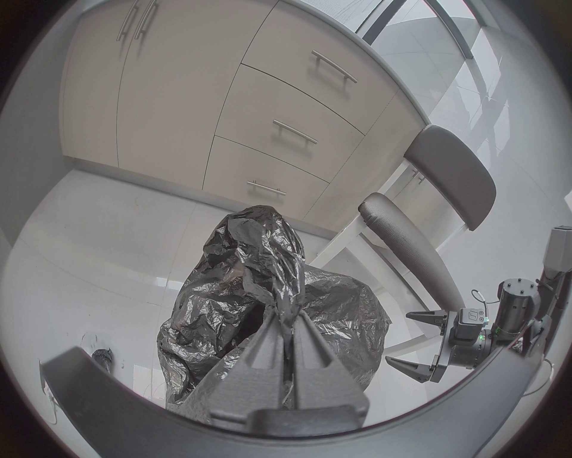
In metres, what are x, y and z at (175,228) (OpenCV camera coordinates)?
(-0.410, 0.001, 0.496)

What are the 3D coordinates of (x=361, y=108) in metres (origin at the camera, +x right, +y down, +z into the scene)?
(0.237, -0.380, 0.382)

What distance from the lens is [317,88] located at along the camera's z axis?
0.337 m

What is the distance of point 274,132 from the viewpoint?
427 millimetres

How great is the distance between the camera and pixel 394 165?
0.544 metres

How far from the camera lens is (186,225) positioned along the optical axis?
529 mm

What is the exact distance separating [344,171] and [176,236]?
66.9cm

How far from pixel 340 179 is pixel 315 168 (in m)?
0.122

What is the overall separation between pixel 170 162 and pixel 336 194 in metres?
0.655

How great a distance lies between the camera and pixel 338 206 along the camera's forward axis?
693 mm

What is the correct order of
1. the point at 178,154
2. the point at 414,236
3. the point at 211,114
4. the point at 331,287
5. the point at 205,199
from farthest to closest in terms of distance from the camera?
the point at 205,199 → the point at 178,154 → the point at 211,114 → the point at 414,236 → the point at 331,287

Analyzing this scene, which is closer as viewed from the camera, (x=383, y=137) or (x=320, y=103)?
(x=320, y=103)

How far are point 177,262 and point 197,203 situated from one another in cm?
29.8

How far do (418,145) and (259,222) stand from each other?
614 mm

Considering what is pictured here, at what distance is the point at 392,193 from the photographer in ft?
2.168

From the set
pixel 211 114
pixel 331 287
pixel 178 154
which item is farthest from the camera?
pixel 178 154

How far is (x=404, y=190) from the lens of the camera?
0.639 meters

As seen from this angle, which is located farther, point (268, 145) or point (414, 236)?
point (268, 145)

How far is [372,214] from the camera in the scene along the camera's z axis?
9.31 inches

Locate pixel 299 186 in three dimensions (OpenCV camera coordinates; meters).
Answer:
(0.050, -0.165, 0.590)

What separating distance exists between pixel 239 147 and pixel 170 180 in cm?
29.7

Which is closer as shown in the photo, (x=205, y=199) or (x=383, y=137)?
(x=383, y=137)

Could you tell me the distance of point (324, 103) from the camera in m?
0.371
